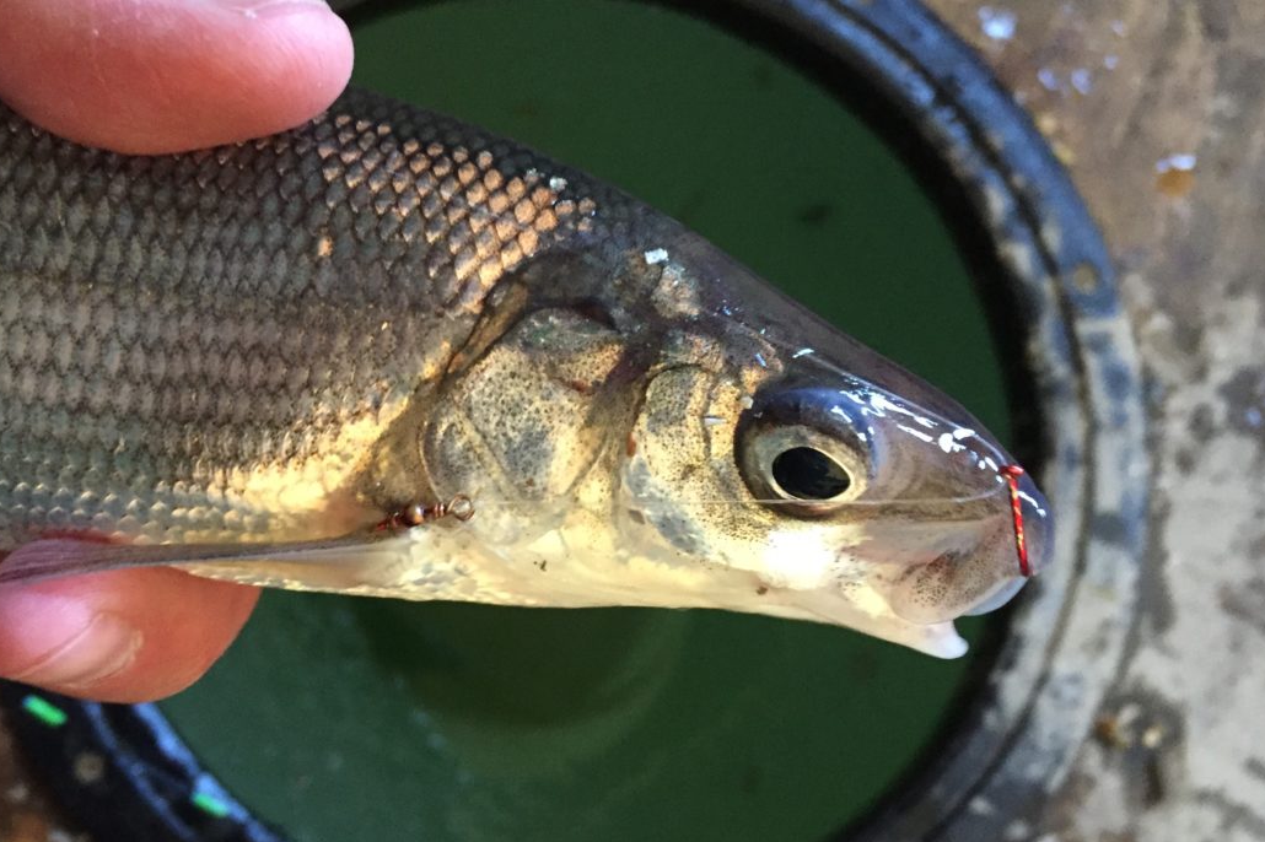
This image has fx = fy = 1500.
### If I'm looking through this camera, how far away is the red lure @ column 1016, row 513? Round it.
About 0.16 m.

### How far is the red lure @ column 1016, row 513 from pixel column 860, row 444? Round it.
That's roughly 0.02 m.

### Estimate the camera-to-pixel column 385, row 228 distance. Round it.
About 0.17 m from the camera.

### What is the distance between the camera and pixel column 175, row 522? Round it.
I'd say 0.18 m.

